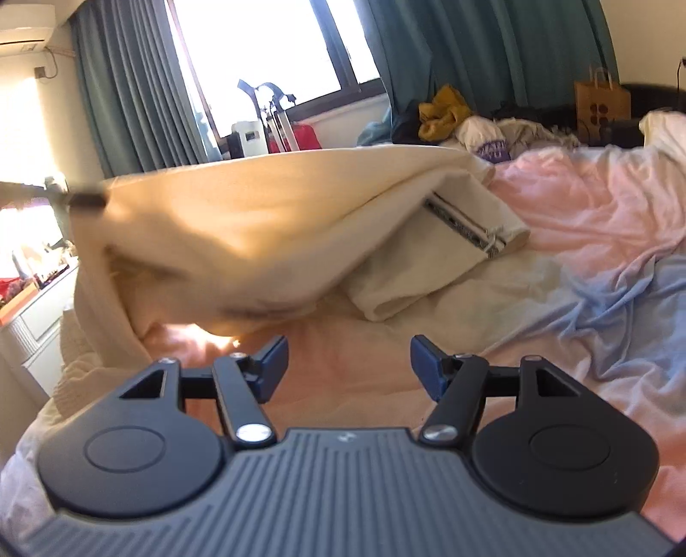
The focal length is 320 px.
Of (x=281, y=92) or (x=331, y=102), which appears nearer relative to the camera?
(x=281, y=92)

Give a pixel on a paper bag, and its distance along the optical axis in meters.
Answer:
(603, 107), 1.018 meters

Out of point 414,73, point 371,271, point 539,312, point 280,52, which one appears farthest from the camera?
point 280,52

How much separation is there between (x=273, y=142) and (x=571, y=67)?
1.658 metres

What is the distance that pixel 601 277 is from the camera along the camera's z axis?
26.8 cm

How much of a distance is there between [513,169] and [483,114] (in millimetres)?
1109

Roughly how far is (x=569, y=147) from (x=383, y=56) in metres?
0.890

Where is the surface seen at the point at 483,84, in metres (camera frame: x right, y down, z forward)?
(0.670, -0.921, 1.310)

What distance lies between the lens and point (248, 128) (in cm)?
96.3

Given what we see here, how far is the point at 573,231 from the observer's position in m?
0.348

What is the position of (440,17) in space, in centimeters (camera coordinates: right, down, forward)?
(43.6, -121.2, 115.2)

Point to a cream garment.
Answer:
[266,223]

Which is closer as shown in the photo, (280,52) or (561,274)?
(561,274)

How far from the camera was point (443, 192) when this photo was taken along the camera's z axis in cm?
45.0

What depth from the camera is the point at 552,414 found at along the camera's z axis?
0.056 meters

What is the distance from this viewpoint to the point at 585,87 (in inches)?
40.81

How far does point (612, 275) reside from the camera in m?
0.260

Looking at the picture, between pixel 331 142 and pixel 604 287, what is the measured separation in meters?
1.516

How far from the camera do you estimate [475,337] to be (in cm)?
28.0
